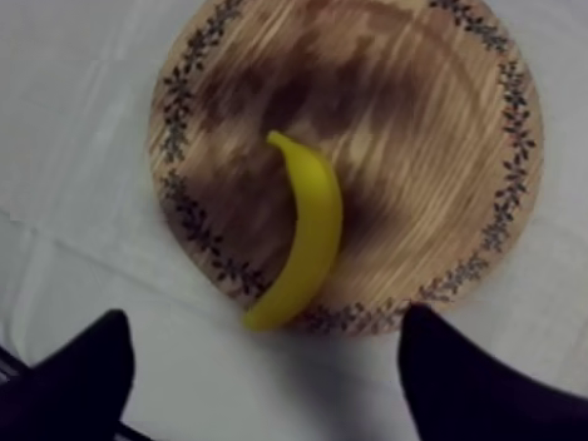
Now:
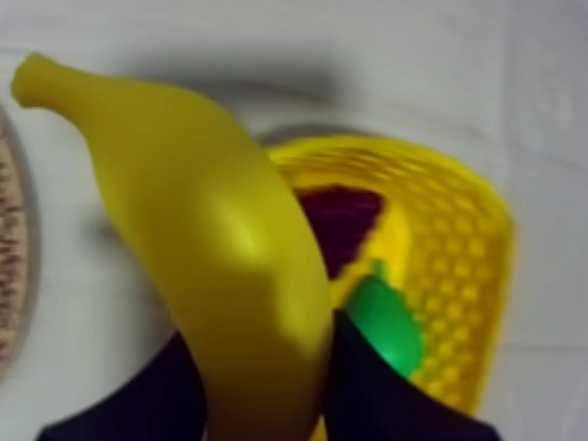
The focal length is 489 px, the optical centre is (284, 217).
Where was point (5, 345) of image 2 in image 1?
[486, 264]
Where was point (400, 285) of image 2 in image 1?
out of view
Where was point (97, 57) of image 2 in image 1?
out of view
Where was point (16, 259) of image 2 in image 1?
[522, 190]
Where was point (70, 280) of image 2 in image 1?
[551, 219]
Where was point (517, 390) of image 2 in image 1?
out of view
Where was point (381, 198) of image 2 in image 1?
out of view
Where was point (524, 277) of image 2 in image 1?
out of view
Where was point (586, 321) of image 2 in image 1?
out of view
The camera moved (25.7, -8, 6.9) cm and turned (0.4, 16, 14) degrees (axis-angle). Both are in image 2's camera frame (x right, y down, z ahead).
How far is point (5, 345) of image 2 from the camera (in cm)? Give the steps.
Match in image 1: (486, 264)
Lens distortion: too large to triangulate
Depth by eye ≈ 30.1 cm
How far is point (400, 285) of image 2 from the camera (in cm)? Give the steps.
Match in image 1: out of view, so can't triangulate
Depth by eye ≈ 35.9 cm
